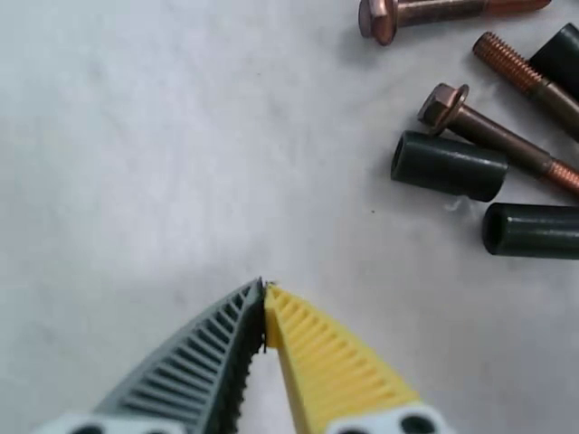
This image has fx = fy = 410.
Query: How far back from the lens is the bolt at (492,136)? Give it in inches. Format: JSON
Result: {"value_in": 5.5}
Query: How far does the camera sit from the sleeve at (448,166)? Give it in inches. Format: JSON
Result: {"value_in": 5.3}
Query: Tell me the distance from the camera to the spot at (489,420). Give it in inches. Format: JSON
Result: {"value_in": 5.2}
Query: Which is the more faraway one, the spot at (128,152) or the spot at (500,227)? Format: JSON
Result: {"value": "spot at (128,152)"}
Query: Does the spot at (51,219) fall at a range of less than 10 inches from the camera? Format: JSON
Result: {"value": true}
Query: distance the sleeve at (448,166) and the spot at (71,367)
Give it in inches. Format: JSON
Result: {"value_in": 5.7}
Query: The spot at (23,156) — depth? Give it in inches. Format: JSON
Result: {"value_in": 6.2}
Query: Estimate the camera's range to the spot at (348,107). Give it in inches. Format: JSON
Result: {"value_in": 6.2}
